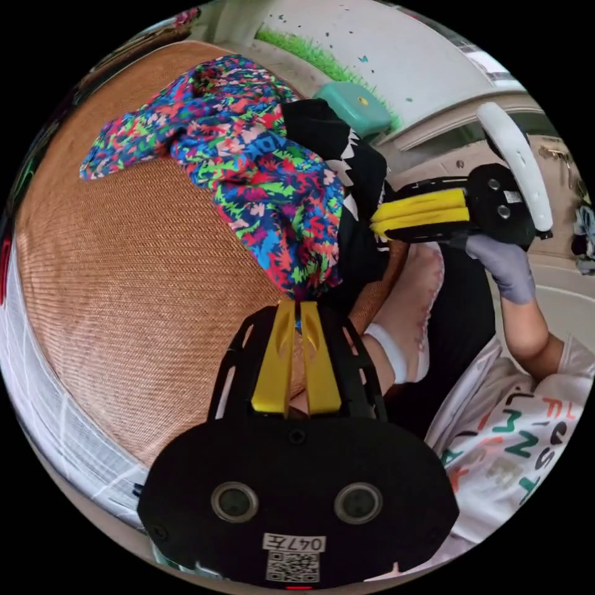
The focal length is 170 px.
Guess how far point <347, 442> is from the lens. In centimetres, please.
4.5
